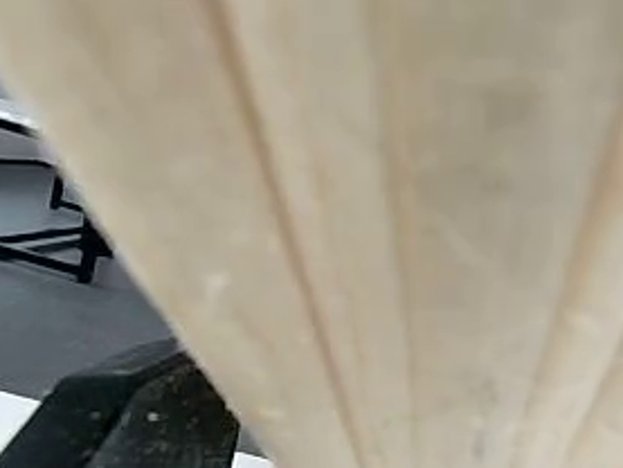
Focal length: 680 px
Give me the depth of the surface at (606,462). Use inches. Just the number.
2.6
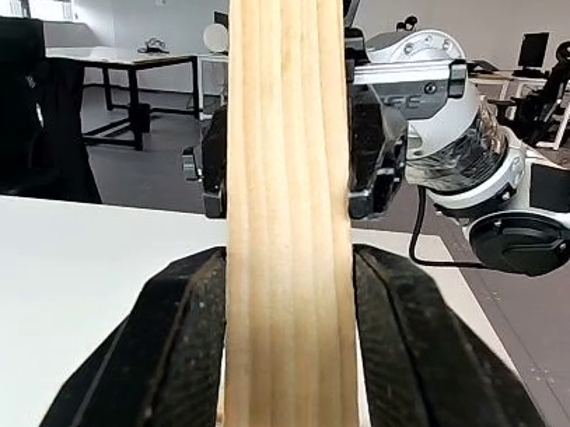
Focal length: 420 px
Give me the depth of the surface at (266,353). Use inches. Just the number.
3.6
